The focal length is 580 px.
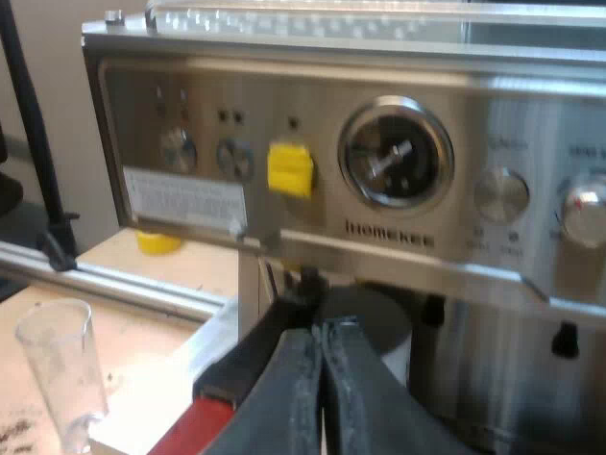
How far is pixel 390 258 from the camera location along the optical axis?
0.255 metres

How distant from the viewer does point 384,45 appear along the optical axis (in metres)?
0.225

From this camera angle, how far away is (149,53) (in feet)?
0.869

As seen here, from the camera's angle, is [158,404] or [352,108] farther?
[158,404]

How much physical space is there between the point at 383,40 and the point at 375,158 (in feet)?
0.148

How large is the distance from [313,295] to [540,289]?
118 mm

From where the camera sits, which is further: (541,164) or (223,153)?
(223,153)

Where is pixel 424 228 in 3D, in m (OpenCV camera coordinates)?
(0.051, 0.000, 0.242)

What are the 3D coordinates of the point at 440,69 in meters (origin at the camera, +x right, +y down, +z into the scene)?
(0.050, -0.057, 0.214)

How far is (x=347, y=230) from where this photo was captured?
0.259 m

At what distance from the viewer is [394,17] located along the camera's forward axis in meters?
0.239

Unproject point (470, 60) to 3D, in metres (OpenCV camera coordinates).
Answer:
(0.059, -0.059, 0.210)

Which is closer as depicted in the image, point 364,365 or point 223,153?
point 364,365

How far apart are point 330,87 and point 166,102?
82 mm

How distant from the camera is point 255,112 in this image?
254mm

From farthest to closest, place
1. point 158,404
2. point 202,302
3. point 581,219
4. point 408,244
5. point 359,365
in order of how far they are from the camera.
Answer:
point 202,302 > point 158,404 > point 408,244 > point 581,219 > point 359,365

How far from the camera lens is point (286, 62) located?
0.783ft

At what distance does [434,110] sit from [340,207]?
0.059m

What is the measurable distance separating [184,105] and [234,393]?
129 millimetres

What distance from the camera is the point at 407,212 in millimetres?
243

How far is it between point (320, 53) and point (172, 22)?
0.075 meters

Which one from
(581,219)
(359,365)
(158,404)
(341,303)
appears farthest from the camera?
(158,404)

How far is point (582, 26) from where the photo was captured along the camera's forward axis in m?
0.215
